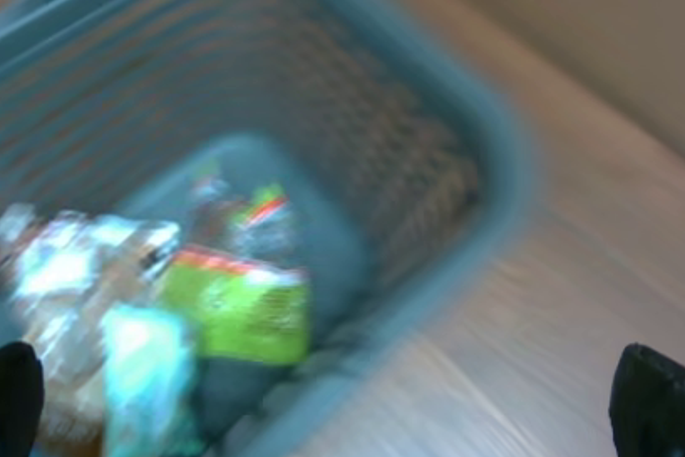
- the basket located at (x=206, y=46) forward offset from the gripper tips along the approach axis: 372mm
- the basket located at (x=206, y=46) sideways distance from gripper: 91mm left
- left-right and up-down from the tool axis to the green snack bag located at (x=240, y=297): 73mm left; 243mm down
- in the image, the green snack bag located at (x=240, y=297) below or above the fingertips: above
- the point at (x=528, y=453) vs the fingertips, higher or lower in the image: lower
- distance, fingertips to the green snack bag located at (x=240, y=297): 417mm
